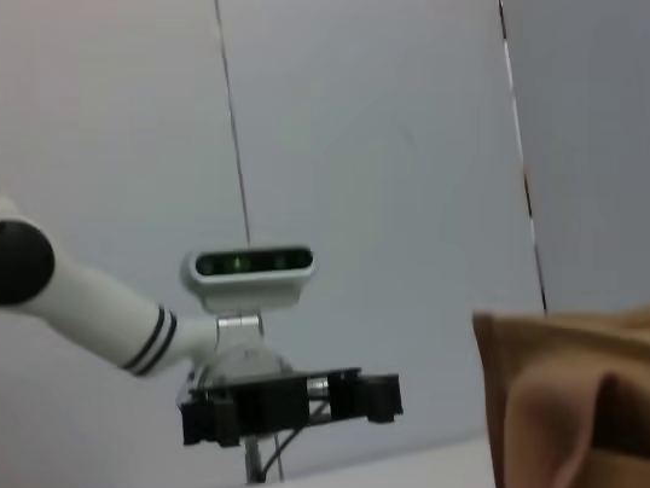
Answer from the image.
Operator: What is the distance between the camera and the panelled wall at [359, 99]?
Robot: 99.9 cm or so.
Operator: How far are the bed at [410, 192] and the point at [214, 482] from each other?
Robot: I don't see the bed anywhere in the frame.
